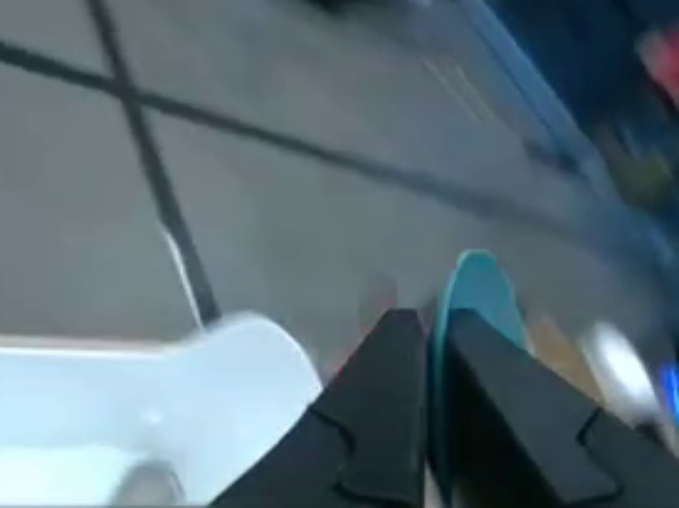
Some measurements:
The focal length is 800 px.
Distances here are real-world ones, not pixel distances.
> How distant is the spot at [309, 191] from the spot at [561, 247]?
approximately 6.0 ft
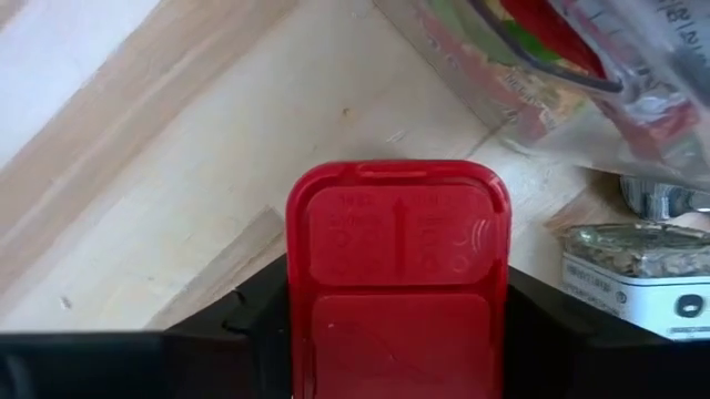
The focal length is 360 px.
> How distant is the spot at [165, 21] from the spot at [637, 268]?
approximately 0.7 ft
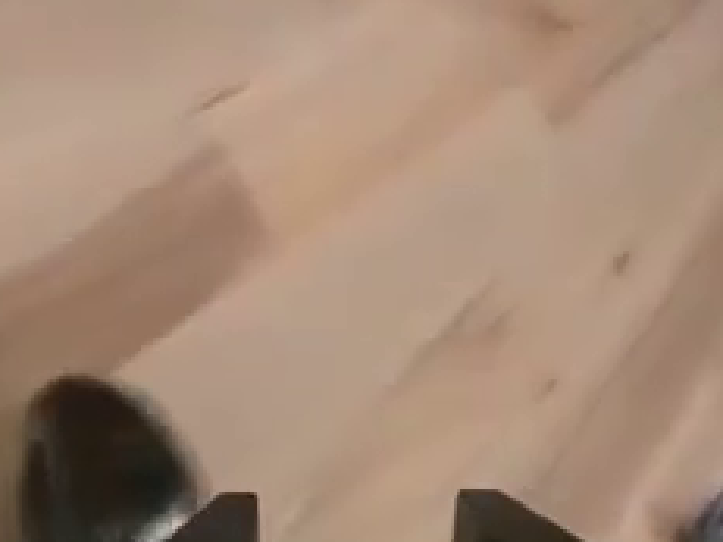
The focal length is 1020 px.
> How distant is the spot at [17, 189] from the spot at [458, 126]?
approximately 0.5 ft
